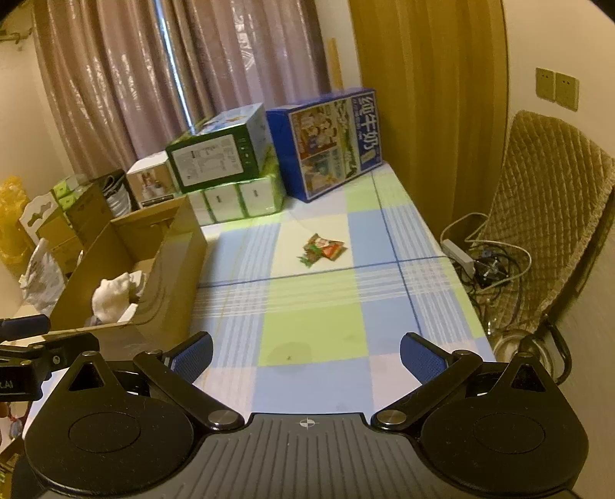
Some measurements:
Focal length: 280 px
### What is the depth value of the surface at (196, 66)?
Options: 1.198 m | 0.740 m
1.198 m

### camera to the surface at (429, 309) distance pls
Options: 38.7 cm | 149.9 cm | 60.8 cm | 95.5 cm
38.7 cm

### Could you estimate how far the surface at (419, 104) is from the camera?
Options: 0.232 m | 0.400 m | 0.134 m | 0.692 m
0.692 m

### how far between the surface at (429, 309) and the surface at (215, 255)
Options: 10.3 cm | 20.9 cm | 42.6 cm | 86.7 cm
42.6 cm

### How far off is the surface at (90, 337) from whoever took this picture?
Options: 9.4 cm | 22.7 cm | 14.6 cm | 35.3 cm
14.6 cm

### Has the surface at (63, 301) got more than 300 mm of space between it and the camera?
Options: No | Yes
Yes

